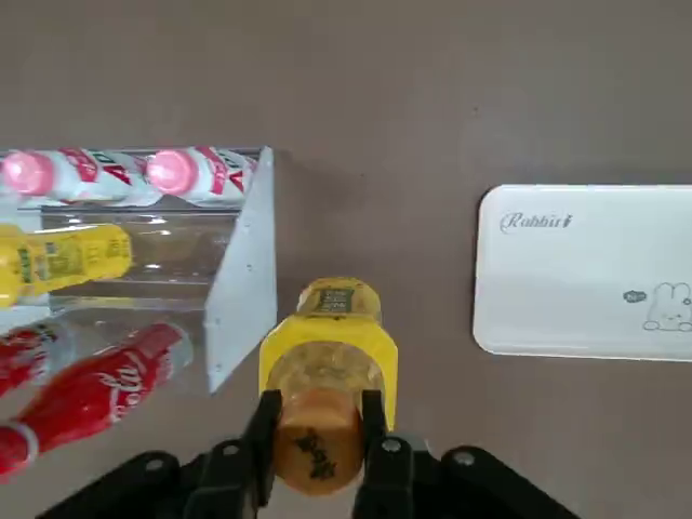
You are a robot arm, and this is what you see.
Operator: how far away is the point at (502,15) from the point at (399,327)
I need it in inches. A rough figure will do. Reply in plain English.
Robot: About 16 in, straight-line.
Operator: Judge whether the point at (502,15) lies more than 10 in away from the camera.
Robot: Yes
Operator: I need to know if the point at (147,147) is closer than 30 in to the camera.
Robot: Yes
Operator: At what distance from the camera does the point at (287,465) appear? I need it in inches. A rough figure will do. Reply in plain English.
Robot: Looks like 5 in.
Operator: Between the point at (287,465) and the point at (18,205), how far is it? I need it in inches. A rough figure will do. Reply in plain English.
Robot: That's roughly 22 in.
